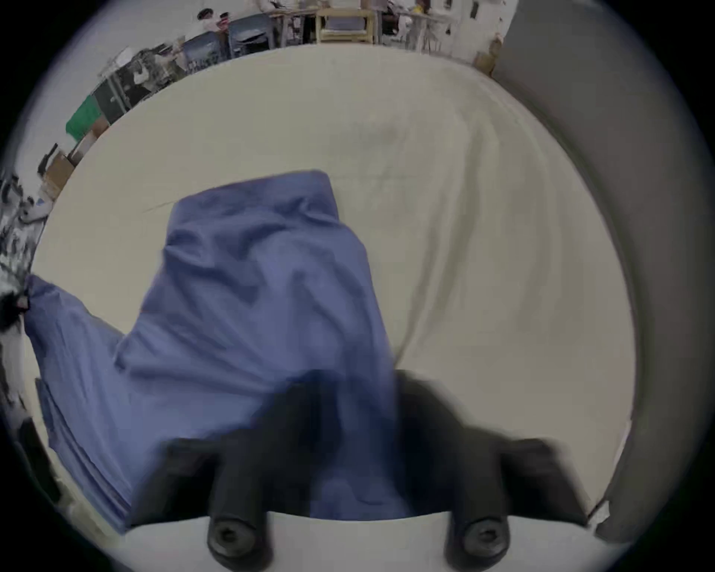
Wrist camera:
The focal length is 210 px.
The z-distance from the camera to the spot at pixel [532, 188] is 17.8 cm.
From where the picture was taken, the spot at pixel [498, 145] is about 19.7 cm away.
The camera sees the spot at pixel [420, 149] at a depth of 18.0 cm.
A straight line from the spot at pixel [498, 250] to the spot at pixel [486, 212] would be 3.6 cm long.
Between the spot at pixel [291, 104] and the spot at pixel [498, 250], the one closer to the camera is the spot at pixel [498, 250].
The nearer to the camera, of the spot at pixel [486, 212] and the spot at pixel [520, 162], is the spot at pixel [486, 212].
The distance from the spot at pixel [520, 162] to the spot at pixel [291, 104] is 30.6 cm.
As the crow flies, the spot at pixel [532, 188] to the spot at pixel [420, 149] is 14.8 cm.
